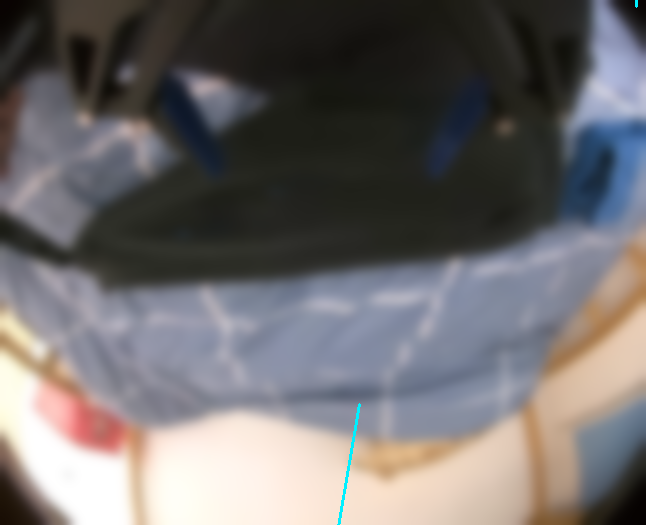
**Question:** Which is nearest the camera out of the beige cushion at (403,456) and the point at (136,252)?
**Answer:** the point at (136,252)

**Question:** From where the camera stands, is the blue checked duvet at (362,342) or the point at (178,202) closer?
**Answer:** the point at (178,202)

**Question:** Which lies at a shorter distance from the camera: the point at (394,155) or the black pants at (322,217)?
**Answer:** the point at (394,155)

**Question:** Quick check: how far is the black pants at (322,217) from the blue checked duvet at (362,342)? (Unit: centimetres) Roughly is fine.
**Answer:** 23 cm

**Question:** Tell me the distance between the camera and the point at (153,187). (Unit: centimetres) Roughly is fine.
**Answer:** 17 cm

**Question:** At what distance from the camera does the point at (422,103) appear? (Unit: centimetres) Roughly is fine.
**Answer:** 13 cm

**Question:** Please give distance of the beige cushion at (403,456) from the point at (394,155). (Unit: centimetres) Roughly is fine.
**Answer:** 75 cm

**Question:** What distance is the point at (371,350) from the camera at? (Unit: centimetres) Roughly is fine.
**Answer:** 39 cm

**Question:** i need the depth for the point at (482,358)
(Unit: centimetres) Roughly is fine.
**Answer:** 52 cm

